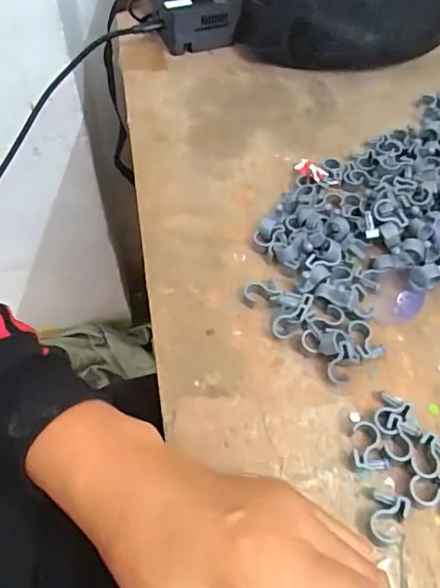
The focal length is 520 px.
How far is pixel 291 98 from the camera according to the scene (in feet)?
1.546

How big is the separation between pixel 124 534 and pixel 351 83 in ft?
1.463

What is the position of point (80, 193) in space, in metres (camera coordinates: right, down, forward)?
(-0.214, -0.155, 0.795)

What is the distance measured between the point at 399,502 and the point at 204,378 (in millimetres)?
123

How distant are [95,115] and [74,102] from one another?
195 millimetres

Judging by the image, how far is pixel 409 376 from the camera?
320mm

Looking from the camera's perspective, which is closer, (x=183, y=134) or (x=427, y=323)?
(x=427, y=323)

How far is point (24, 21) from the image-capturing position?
53.7 centimetres

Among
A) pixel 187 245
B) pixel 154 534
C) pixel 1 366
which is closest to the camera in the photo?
pixel 154 534

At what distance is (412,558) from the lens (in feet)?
0.855

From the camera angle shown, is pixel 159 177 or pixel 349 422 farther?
pixel 159 177

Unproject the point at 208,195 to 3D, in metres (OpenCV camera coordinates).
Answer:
(-0.009, -0.076, 0.401)

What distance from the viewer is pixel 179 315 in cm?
33.9

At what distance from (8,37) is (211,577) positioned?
0.562 metres

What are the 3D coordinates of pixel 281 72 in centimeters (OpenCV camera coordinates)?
(6.1, -21.9, 50.6)

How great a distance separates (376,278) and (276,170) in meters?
0.129

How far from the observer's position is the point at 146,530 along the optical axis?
0.696 feet

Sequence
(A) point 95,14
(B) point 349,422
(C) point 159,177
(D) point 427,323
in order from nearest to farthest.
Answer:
(B) point 349,422
(D) point 427,323
(C) point 159,177
(A) point 95,14

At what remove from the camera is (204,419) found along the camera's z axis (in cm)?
30.1

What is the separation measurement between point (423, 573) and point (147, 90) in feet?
1.418

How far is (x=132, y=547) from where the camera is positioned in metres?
0.213

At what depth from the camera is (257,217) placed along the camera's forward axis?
1.254 ft
